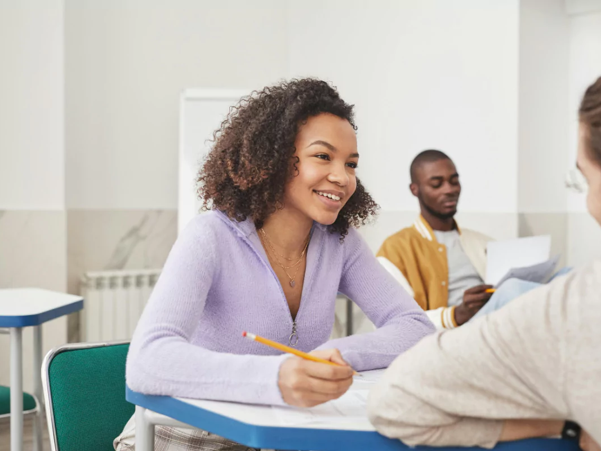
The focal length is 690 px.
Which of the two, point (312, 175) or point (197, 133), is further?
point (197, 133)

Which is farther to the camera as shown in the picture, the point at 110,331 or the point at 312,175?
the point at 110,331

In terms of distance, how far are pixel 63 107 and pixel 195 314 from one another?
3353mm

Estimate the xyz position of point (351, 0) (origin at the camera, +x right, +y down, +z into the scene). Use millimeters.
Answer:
(361, -1600, 4892)

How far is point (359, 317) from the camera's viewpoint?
476cm

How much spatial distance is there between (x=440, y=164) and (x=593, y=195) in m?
2.40

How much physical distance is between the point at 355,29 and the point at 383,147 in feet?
2.92

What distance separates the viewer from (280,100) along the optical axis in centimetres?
165

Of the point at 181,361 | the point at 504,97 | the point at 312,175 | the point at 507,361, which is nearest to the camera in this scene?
the point at 507,361

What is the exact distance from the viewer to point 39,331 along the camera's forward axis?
2629 millimetres

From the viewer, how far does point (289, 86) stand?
1691 millimetres

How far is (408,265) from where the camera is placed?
3.14 metres

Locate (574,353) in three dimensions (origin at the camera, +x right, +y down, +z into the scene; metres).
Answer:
(0.33, 0.15, 0.83)

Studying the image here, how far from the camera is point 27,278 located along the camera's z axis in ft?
13.9

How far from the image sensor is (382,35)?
4680mm

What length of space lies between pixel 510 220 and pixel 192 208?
2034 mm

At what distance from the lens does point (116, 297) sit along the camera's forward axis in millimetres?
4547

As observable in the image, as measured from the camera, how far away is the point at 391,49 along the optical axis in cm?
461

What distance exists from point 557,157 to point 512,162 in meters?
0.42

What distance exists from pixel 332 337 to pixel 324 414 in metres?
3.74

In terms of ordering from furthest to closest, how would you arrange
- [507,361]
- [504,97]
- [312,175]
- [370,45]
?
1. [370,45]
2. [504,97]
3. [312,175]
4. [507,361]

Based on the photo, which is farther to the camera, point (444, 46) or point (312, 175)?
point (444, 46)

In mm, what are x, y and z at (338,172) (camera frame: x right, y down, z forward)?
(87, -122, 1591)
